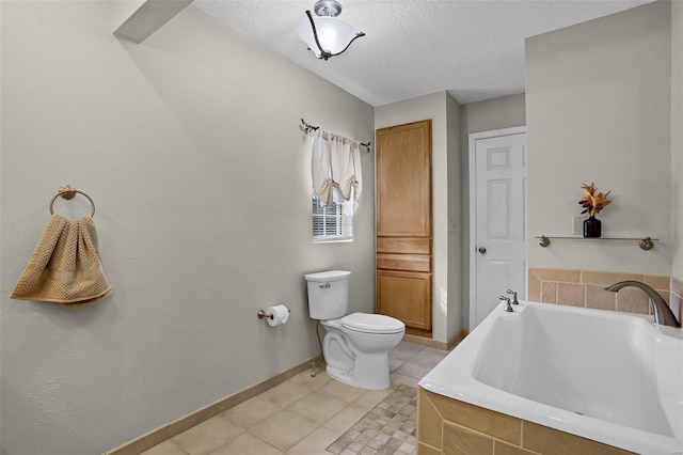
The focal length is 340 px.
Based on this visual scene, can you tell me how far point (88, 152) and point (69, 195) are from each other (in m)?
0.22

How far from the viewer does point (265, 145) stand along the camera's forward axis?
7.93 feet

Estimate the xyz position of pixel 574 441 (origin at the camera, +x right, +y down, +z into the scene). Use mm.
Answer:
(597, 548, 870)

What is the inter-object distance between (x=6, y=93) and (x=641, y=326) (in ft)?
10.1

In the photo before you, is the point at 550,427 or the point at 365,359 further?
the point at 365,359

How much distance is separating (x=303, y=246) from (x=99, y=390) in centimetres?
154

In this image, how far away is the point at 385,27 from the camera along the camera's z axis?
221cm

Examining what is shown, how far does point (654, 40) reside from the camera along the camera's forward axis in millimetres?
1996

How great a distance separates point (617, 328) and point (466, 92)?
236cm

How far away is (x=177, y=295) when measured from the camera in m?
1.91

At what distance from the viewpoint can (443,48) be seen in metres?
2.50

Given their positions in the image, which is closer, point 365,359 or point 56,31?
point 56,31

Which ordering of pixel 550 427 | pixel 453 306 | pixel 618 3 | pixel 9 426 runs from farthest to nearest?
pixel 453 306 → pixel 618 3 → pixel 9 426 → pixel 550 427

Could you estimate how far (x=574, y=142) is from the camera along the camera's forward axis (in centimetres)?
221

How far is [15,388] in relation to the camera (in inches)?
53.2

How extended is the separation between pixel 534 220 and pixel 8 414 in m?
2.94

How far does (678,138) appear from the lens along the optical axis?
1.83 metres

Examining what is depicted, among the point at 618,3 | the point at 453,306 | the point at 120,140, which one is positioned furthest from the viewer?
the point at 453,306

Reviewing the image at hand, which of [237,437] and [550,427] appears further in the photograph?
[237,437]

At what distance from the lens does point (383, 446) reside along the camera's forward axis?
5.88ft

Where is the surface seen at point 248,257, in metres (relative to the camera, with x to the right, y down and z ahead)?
(-0.63, 0.21, 2.30)

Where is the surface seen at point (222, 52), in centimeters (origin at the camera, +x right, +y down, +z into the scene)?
(-75, -110, 215)

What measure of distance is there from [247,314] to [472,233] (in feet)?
7.92
